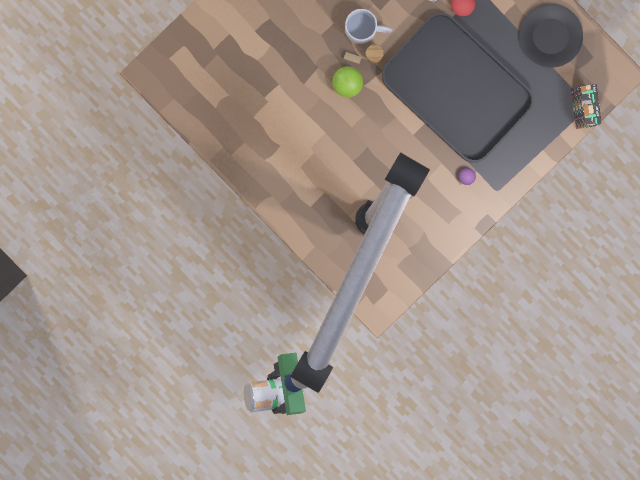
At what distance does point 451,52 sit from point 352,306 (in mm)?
875

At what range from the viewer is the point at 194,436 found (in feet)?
18.101

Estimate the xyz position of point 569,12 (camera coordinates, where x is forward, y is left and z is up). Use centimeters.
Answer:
(486.1, -57.9, 52.8)

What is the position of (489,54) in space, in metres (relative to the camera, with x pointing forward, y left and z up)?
(4.837, -0.391, 0.428)

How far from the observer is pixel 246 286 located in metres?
5.515

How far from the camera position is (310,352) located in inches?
169.93

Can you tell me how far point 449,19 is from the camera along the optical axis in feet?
15.965

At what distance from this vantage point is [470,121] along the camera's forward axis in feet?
15.990

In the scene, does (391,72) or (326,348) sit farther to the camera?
(391,72)

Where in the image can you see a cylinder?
[374, 54]

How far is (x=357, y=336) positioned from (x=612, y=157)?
32.26 inches

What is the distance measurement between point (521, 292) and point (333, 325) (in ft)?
4.400

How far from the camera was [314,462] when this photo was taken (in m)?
5.518

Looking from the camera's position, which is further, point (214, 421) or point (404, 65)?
point (214, 421)

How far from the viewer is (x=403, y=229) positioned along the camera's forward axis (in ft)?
16.009

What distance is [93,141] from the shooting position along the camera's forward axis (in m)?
5.512

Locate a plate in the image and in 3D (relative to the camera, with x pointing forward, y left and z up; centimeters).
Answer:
[551,35], at (487.1, -53.8, 47.5)

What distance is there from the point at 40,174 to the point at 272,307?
2.307ft
